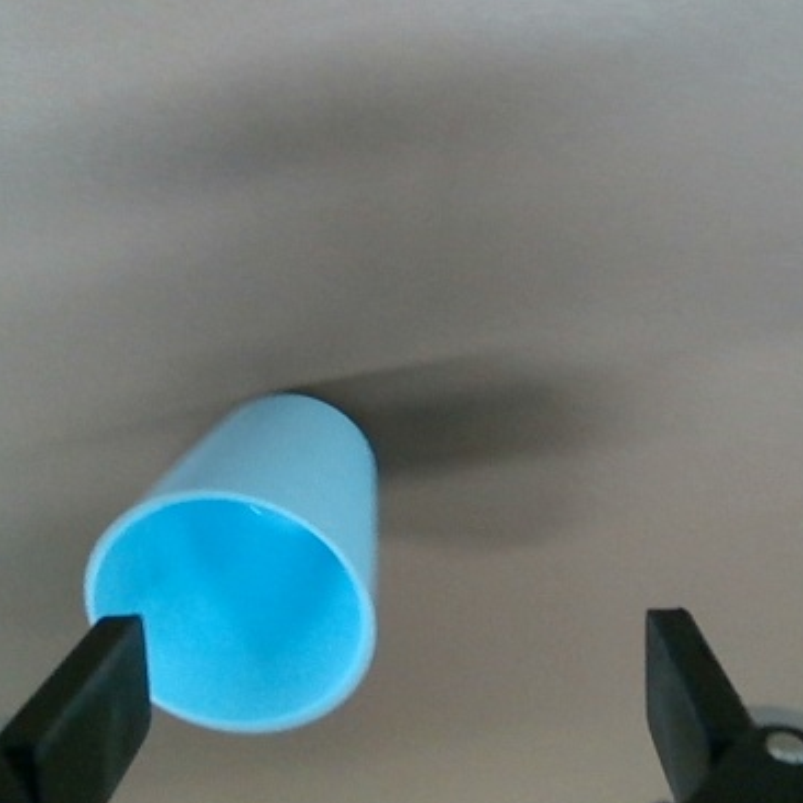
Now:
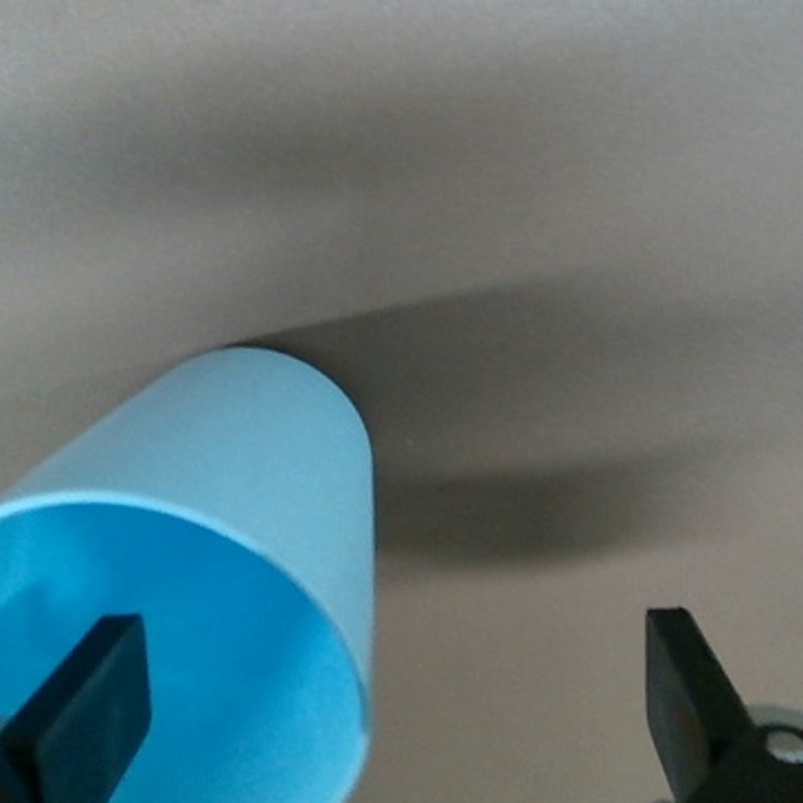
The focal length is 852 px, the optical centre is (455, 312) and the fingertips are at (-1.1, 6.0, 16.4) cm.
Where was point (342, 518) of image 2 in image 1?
[359, 510]
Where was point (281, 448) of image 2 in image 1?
[321, 465]
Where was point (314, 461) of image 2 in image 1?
[341, 474]
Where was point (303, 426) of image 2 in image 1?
[330, 449]
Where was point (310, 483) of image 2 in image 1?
[339, 488]
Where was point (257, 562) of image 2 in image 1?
[298, 541]
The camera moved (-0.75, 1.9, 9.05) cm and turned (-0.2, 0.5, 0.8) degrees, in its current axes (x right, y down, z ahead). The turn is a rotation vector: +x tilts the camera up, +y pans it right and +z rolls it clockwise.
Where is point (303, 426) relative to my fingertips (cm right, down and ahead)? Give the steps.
Match in image 1: (330, 449)
Lens distortion: small
Corrected for the turn = (330, 449) rotated by (0.2, -0.5, -0.8) degrees = (324, 448)
Parallax in y = 448 - 426 = 22 px
Pixels from centre = 448 - 312 = 136 px
Depth = (focal length * move down - pixels from centre * move ahead) / parallax = (852 * 1.9 - 136 * 9.05) / 22 = (1618.8 - 1230.8) / 22 = 388 / 22 = 17.6 cm
Right of the camera = (x - centre x) * depth / focal length = (303 - 455) * 17.6 / 852 = -3.1 cm
Down from the camera = (y - centre y) * depth / focal length = (426 - 312) * 17.6 / 852 = 2.4 cm
Offset = (right, down, depth) - fingertips = (-3.1, 2.4, 17.6) - (-1.1, 6.0, 16.4) = (-2.0, -3.6, 1.2) cm
Between the fingers? no
